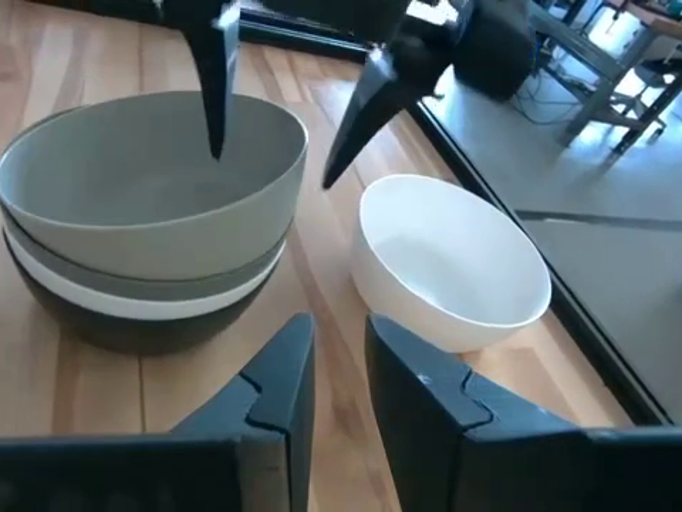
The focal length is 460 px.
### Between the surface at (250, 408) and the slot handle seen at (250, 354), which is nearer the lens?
Not in the image

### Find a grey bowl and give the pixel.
(154, 181)

